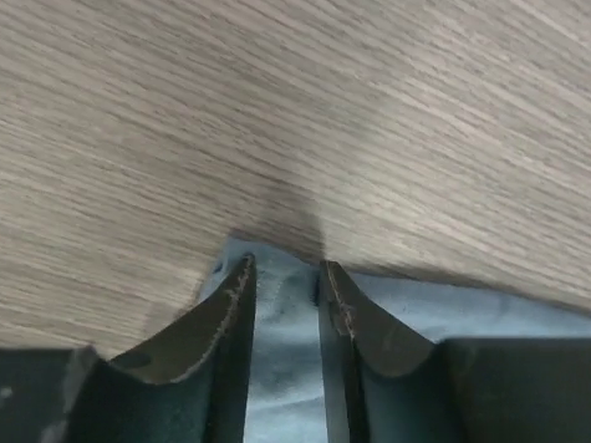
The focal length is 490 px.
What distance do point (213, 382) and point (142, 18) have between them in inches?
3.61

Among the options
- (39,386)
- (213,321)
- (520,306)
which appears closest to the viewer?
(39,386)

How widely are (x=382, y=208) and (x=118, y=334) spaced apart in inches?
3.71

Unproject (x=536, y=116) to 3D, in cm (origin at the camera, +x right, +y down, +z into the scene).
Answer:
(7.4, -3.2, 14.7)

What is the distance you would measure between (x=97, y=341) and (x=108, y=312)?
0.01 m

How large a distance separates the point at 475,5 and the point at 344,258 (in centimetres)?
8.4

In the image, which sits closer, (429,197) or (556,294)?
(429,197)

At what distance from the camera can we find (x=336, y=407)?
102 mm

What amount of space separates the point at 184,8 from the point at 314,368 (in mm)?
121

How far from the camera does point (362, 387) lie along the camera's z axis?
0.07 meters

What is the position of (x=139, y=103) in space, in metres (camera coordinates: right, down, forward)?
(-0.041, -0.031, 0.129)

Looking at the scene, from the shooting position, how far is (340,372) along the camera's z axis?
0.09m

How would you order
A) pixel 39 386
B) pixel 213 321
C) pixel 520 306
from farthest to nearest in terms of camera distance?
pixel 520 306 → pixel 213 321 → pixel 39 386

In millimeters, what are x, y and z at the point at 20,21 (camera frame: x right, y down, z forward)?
(-67, -48, 117)

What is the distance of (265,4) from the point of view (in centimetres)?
12.3

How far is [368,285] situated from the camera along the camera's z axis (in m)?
0.16

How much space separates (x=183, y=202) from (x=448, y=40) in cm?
8.8

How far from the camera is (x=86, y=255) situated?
0.479 ft

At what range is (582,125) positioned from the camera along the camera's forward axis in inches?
5.95

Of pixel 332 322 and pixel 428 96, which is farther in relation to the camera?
pixel 428 96

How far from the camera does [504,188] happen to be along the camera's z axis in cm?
15.7

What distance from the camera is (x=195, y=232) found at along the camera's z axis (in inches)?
5.82

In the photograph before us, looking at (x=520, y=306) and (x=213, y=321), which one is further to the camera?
(x=520, y=306)
